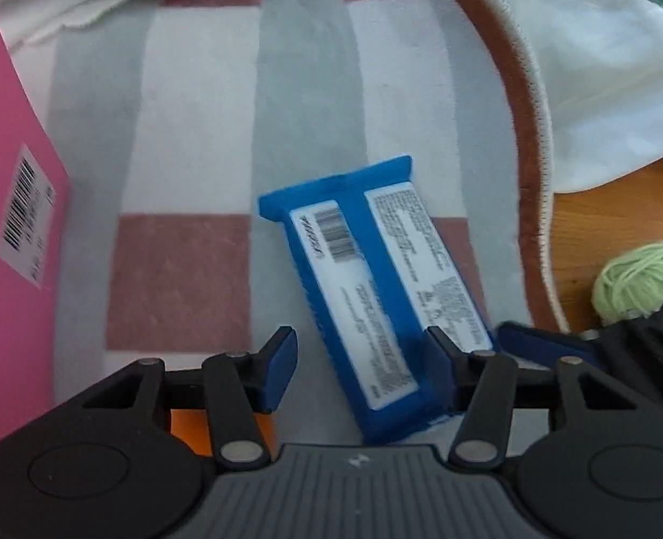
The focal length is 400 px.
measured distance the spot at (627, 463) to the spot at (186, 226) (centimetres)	19.0
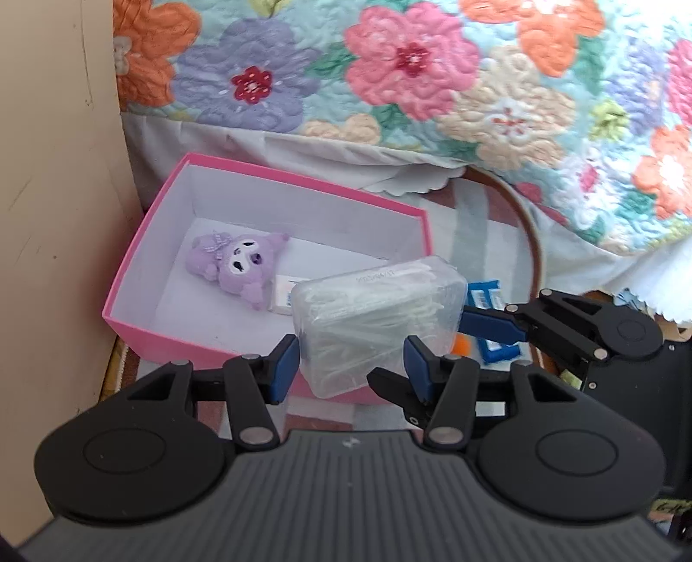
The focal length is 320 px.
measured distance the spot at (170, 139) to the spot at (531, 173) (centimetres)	43.7
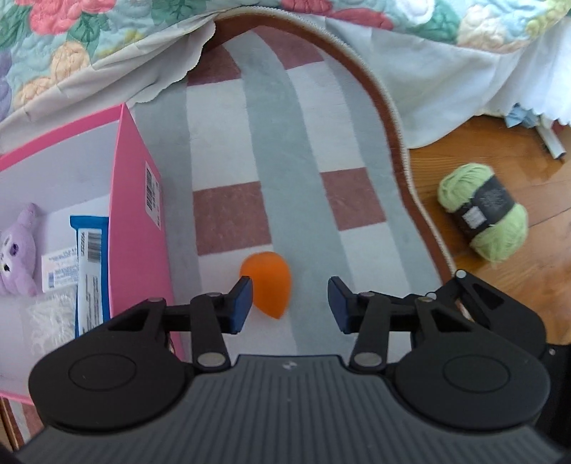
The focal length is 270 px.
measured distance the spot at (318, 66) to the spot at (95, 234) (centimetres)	26.3
